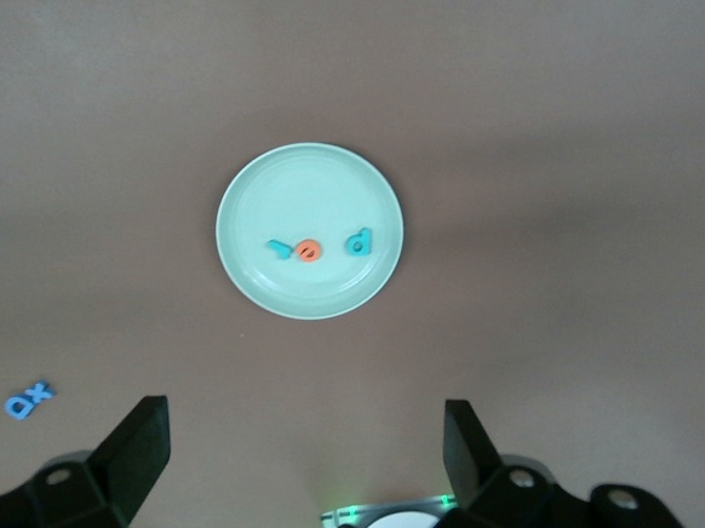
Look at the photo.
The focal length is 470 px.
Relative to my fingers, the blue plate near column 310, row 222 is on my left.
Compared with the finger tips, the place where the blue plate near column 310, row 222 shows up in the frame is higher.
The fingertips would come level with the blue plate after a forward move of 36.3 cm.
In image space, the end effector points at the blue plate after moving up.
